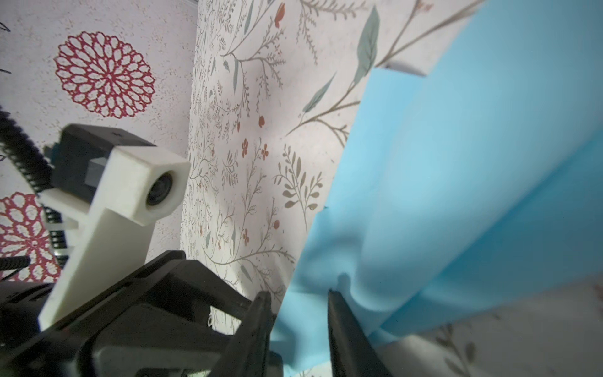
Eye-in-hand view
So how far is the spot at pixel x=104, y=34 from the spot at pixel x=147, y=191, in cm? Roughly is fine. ~61cm.
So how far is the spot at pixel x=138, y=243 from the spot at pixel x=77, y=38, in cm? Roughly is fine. ~59cm.
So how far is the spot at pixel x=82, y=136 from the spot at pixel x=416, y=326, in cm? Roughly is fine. ~15cm.
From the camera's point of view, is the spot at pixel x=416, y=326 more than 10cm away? No.
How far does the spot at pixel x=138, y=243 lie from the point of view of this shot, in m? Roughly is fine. ~0.12m.
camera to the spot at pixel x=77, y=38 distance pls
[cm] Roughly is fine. ~44cm.
